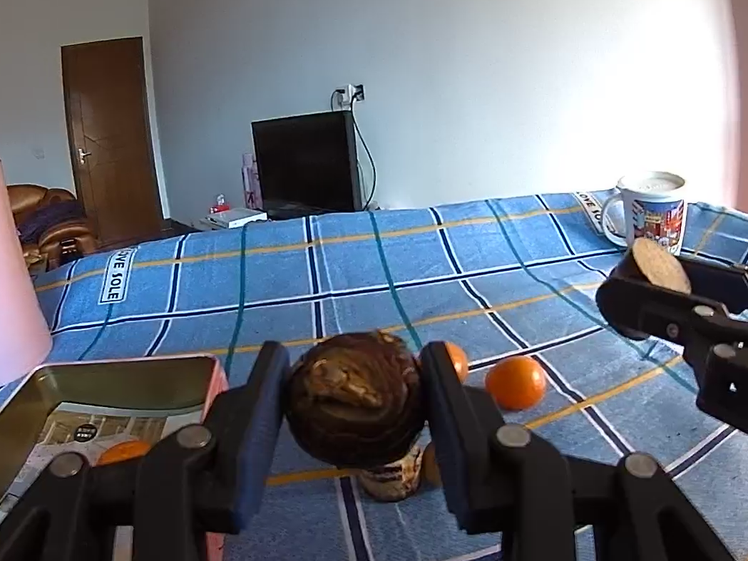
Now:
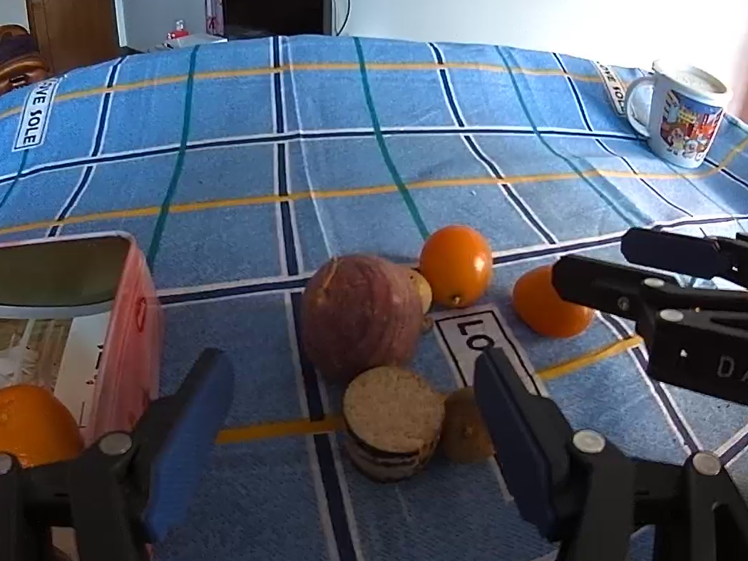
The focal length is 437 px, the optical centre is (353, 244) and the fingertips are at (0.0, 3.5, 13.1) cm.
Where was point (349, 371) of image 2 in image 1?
[360, 430]
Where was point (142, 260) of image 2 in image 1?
[223, 375]
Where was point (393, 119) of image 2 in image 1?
[404, 275]
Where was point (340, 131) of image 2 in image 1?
[362, 289]
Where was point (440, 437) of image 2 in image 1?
[421, 466]
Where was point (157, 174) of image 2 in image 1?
[222, 327]
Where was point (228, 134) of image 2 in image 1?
[275, 296]
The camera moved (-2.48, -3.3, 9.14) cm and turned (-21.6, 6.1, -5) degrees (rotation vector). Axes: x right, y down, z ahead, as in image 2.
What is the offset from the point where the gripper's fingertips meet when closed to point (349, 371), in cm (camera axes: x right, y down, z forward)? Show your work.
In image 1: (360, 430)
Lens distortion: too large to triangulate
Depth ≈ 14.6 cm
Right of the camera ≈ -0.1 cm
Down from the camera ≈ 4.4 cm
From the fingertips = (right, down, depth) - fingertips = (-0.1, 4.4, 14.6) - (0.0, 3.5, 13.1) = (-0.1, 0.9, 1.5) cm
Is that point where the fingertips would close? maybe
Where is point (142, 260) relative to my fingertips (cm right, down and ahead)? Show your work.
In image 1: (223, 375)
Lens distortion: too large to triangulate
Depth ≈ 16.6 cm
Right of the camera ≈ -8.7 cm
Down from the camera ≈ 0.7 cm
From the fingertips = (right, down, depth) - fingertips = (-8.7, 0.7, 16.6) - (0.0, 3.5, 13.1) = (-8.7, -2.8, 3.5) cm
Is that point where the fingertips would close? no
